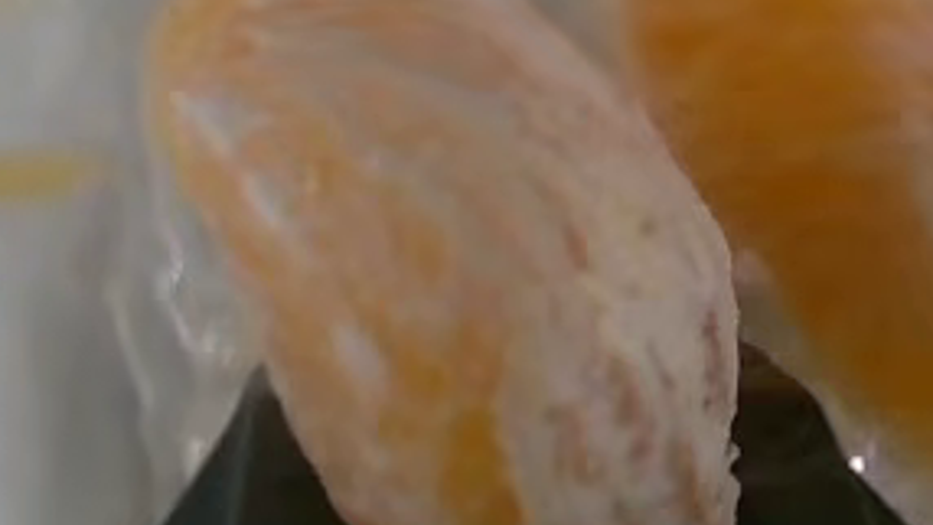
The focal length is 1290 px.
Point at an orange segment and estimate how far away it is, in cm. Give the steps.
Pixel: (484, 272)
Edges: (320, 473), (736, 317)
Span in pixels = √((736 - 320)² + (473 - 317)²) = 444 px
Physical span ≈ 2.2 cm
Distance = focal length · physical span / span in pixels = 1290 · 2.2 / 444 = 6.4 cm
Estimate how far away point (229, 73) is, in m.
0.07
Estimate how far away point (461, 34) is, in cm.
6.8
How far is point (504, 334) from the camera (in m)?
0.06
